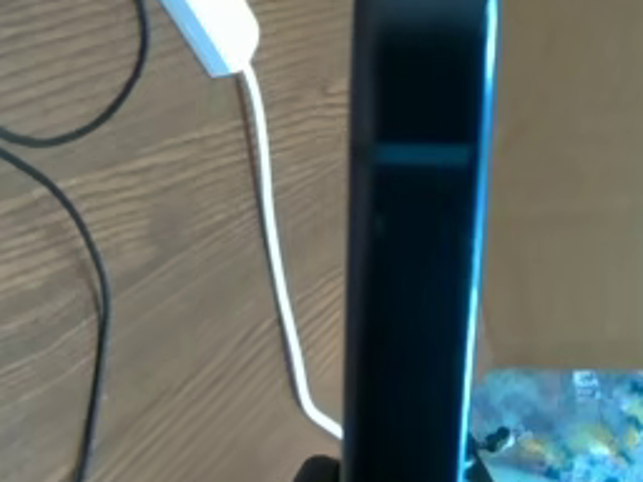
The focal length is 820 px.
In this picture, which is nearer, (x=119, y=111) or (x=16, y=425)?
(x=16, y=425)

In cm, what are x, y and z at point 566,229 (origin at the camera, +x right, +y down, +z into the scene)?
(30.4, -1.4, 100.1)

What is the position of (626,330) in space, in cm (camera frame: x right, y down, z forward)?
(38.2, 11.1, 100.9)

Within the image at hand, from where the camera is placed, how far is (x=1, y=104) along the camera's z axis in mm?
487

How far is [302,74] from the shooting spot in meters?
0.762

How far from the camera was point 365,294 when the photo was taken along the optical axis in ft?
0.204

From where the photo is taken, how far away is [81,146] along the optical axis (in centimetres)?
53.6

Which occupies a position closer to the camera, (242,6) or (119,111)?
(119,111)

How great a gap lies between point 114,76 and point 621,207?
2.105 ft

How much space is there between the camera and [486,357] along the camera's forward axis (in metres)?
1.123

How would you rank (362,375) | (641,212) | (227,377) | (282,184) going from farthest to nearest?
(641,212) → (282,184) → (227,377) → (362,375)

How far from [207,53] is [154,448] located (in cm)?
29.4

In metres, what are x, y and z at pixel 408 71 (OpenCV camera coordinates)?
(0.006, -0.012, 0.057)

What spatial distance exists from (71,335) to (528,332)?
2.320 feet

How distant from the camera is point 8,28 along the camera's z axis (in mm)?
496

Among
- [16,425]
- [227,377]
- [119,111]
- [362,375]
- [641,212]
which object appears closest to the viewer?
[362,375]

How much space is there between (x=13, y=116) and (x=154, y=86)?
125mm

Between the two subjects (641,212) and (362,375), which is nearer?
(362,375)

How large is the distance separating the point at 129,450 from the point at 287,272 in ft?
0.728

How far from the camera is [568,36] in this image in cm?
92.1

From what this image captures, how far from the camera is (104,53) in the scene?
0.558m

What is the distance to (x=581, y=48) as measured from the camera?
0.919 meters

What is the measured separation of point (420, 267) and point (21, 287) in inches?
18.46
